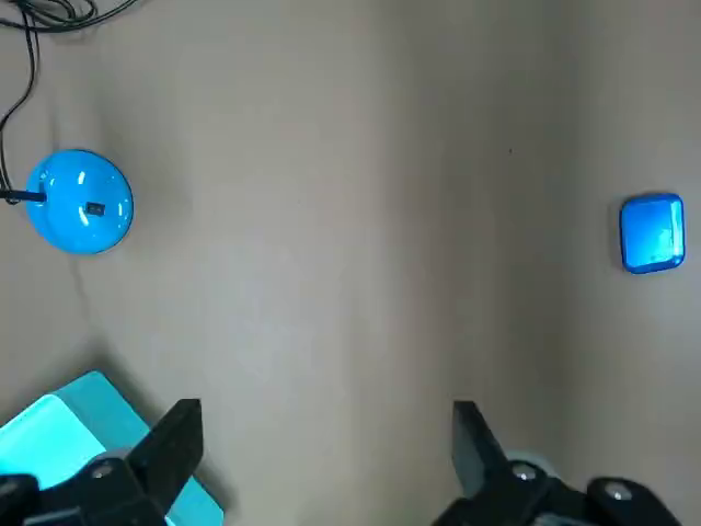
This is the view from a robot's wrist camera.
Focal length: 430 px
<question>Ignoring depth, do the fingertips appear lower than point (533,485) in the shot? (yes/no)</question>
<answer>No.</answer>
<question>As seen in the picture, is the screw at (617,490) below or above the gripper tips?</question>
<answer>Below.</answer>
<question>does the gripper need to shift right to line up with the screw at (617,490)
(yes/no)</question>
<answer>Yes.</answer>
